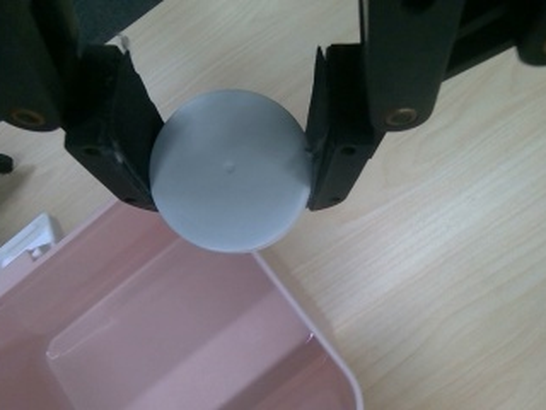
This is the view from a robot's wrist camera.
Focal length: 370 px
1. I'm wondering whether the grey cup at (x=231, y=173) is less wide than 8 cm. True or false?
True
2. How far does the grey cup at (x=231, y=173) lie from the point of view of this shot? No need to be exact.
9 cm
